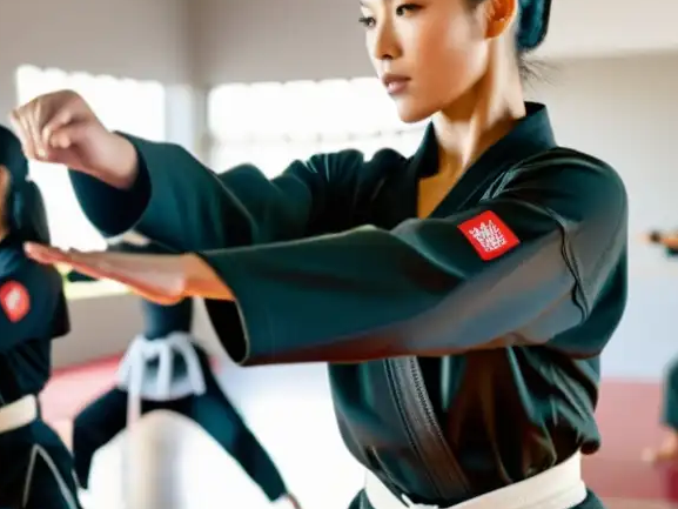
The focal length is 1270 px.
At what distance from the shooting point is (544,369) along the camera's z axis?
1224mm

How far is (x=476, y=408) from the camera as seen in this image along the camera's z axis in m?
1.21

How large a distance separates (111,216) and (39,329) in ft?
4.77

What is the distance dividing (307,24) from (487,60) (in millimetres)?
8592

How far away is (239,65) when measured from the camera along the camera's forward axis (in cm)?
1006

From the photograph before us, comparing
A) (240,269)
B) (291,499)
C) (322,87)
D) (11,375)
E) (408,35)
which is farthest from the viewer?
(322,87)

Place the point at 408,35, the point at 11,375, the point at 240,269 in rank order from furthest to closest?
1. the point at 11,375
2. the point at 408,35
3. the point at 240,269

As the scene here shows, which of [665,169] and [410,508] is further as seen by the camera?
[665,169]

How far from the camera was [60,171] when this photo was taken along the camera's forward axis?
28.5ft

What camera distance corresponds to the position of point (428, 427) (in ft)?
3.98

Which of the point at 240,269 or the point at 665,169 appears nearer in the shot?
the point at 240,269

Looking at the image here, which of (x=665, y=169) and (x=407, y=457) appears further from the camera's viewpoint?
(x=665, y=169)

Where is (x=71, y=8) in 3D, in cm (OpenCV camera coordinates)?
(-186, -171, 888)

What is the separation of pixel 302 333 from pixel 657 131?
789 centimetres

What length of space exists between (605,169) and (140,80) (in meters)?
8.79

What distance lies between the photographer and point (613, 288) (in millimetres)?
1234

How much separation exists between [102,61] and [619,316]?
8.32 meters

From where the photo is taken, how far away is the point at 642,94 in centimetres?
849

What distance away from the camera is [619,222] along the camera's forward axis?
3.73 ft

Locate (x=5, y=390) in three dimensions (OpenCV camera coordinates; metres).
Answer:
(-0.66, 0.27, 2.55)

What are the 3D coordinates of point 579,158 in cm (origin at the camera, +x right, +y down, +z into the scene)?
(22, -9, 115)

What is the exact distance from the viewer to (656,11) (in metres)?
8.40

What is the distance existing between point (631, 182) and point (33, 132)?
25.8 ft
